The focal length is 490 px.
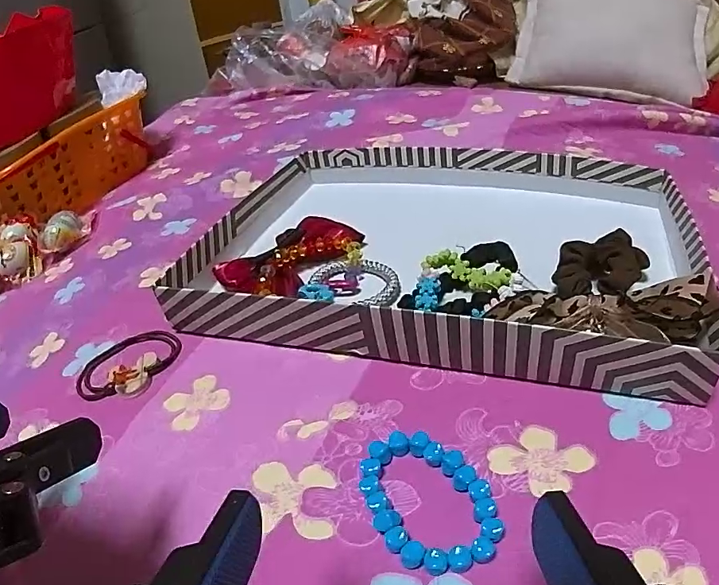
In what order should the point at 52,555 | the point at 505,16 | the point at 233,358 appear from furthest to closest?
the point at 505,16 > the point at 233,358 > the point at 52,555

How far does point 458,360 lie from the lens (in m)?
0.239

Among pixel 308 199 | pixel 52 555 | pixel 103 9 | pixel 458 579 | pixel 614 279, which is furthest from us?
pixel 103 9

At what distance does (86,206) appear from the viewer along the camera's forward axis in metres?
0.616

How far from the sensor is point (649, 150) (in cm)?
47.7

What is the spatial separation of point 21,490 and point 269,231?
1.067 ft

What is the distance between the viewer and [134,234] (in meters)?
0.481

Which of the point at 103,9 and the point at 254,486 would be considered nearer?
the point at 254,486

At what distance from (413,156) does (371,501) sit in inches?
12.57

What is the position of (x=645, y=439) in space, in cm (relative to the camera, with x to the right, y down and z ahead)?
(13.1, 6.3, 19.0)

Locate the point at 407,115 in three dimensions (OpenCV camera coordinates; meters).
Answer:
(0.064, -0.248, 0.651)

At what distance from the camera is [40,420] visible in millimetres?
271

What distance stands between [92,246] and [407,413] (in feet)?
1.413

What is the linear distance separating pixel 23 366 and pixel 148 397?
159 millimetres

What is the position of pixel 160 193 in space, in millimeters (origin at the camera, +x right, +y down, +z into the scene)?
(-225, -119, 521)

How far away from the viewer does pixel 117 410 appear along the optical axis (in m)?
0.266

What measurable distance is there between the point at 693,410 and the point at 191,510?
0.249m

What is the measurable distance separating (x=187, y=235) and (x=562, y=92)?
0.771m

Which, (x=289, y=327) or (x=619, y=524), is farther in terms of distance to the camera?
(x=289, y=327)

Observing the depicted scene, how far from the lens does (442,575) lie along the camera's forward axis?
6.28 inches

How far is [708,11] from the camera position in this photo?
752 mm

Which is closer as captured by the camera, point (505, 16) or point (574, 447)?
point (574, 447)

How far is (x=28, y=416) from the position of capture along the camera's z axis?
0.910ft
